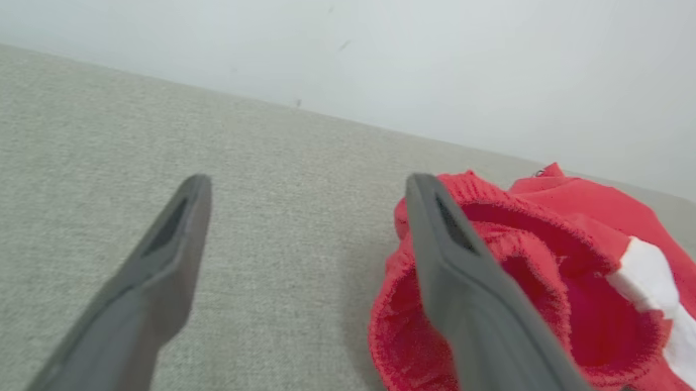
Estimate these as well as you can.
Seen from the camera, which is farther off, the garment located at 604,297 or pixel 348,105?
Pixel 348,105
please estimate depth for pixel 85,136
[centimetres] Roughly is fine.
25 centimetres
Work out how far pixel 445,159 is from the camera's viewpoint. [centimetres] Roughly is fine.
43 centimetres
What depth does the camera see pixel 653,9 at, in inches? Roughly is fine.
25 inches
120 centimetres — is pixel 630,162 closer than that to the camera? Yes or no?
Yes
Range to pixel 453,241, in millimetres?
88 millimetres
